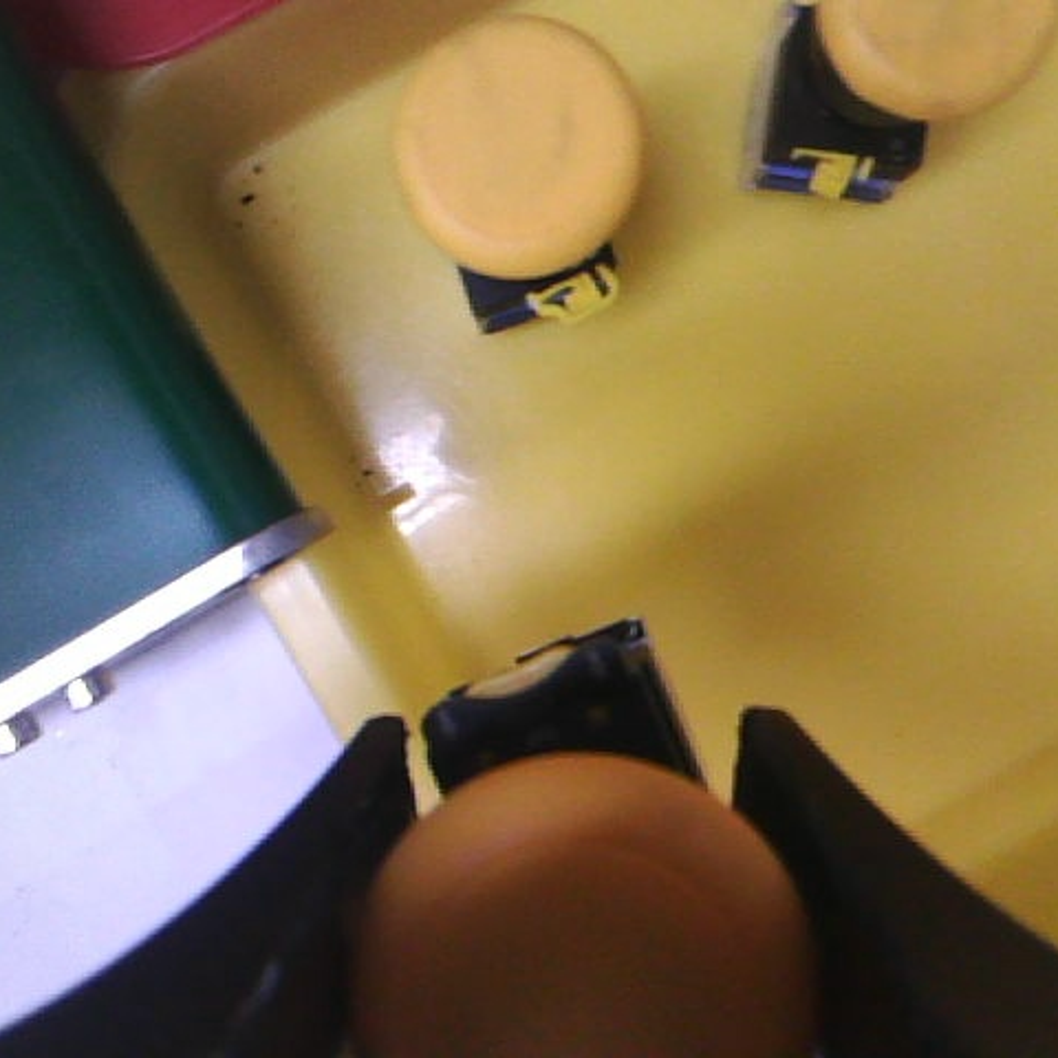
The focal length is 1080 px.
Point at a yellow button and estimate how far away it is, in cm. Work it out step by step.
Position in the image: (516, 122)
Edge pixels: (395, 146), (640, 146)
Apparent span = 640 - 395 = 245 px
Actual span: about 3.7 cm
Distance = focal length * actual span / apparent span = 1080 * 3.7 / 245 = 16.3 cm
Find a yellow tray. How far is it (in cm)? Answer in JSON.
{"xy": [922, 463], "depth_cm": 24.4}
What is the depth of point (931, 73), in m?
0.167
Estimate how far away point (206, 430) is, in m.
0.173
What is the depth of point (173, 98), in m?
0.211
